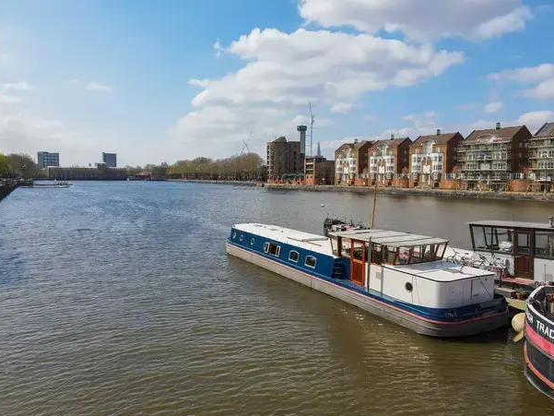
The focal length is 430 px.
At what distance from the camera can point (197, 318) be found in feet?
64.1

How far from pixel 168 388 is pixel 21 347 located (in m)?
6.98

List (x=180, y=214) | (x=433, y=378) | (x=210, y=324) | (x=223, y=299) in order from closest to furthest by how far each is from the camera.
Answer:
(x=433, y=378), (x=210, y=324), (x=223, y=299), (x=180, y=214)

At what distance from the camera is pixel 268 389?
1348cm

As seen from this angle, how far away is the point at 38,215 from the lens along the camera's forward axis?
68.9m

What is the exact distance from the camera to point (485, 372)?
1470 cm

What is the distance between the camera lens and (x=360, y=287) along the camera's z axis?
2063cm

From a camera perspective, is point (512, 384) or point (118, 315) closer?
point (512, 384)

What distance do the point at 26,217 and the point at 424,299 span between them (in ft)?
215

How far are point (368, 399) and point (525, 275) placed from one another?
11314 millimetres

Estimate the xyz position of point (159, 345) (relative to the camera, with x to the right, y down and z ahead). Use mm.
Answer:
(-4536, 5325, 16641)

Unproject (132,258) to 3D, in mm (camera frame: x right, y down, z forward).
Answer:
(-11202, 3934, 33224)

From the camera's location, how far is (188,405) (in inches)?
496

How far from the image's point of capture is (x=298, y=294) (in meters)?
23.4

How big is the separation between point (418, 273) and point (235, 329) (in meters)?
8.05

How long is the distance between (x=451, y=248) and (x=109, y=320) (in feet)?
60.9

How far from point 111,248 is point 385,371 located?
2942cm

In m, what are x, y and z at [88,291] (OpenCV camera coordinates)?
(-10.55, 4.64, 23.96)

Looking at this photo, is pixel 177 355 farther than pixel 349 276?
No

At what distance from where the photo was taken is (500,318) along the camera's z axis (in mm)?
17528

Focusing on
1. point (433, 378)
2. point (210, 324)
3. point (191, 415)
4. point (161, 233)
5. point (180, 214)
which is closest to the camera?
point (191, 415)

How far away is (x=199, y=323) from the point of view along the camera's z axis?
746 inches

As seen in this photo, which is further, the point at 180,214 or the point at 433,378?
the point at 180,214
